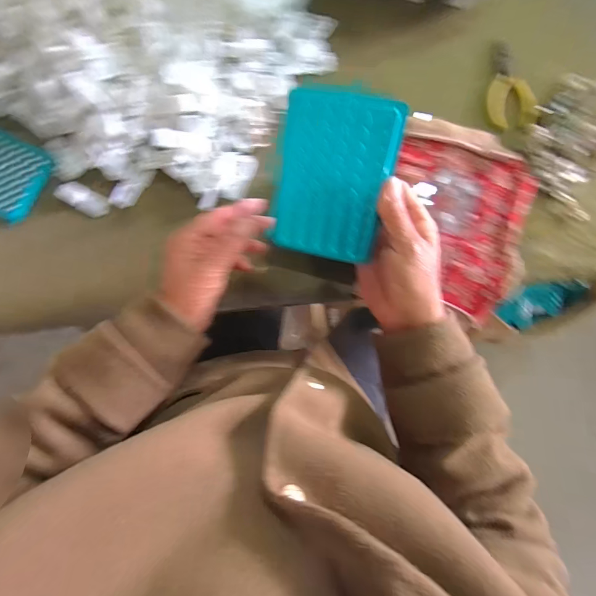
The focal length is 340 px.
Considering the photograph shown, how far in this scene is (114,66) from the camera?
1.311 ft

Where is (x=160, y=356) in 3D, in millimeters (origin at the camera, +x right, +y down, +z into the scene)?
(-118, 51, 296)

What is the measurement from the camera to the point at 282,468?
219 millimetres

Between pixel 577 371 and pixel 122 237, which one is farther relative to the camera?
pixel 577 371

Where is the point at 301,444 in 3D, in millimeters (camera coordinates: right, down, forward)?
(2, 96, 224)

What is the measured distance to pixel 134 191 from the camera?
423 millimetres

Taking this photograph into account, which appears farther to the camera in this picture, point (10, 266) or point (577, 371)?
point (577, 371)

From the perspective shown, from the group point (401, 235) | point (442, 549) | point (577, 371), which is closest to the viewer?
point (442, 549)

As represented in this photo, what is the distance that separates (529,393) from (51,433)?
4.887 ft

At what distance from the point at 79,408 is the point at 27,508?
121mm

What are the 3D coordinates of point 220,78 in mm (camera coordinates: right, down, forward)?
(-93, -262, 411)

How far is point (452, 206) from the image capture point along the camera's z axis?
1.350ft

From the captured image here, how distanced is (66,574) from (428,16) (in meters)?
0.638

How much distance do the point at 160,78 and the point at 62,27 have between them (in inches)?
4.53

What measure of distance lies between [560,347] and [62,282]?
53.23 inches

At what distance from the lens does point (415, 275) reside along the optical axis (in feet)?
0.889

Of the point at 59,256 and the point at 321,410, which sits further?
the point at 59,256

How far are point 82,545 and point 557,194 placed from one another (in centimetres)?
54.4

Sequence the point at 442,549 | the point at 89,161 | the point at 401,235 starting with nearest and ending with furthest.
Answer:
the point at 442,549 < the point at 401,235 < the point at 89,161

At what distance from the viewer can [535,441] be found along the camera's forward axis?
51.77 inches

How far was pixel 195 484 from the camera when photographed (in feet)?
0.666

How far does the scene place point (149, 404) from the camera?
299 millimetres

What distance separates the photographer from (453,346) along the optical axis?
11.26 inches
